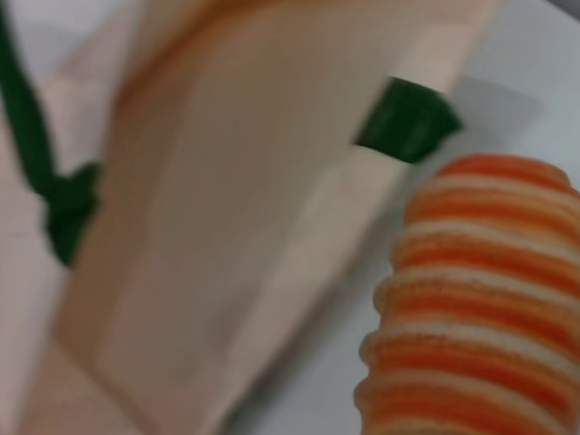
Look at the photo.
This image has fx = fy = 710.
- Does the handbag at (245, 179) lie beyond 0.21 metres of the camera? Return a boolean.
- True
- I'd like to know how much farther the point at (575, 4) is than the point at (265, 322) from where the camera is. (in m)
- The range offset of the point at (575, 4) beyond the point at (265, 322) is 0.132 metres.
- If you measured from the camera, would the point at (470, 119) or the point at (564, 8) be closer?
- For the point at (470, 119) versus the point at (564, 8), closer to the camera is the point at (470, 119).
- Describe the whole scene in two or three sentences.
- A pale beige bag-like item with dark green strap or ribbon pieces fills much of the left and center of the view. At the lower right is a ribbed, pastry-like object with orange and cream bands. Both rest on a light grey or white surface, and the image is somewhat blurry.
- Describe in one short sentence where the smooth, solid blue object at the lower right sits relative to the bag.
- The object to the right of the bag is actually ribbed with orange and cream stripes, not smooth and blue.
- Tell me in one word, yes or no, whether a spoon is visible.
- No
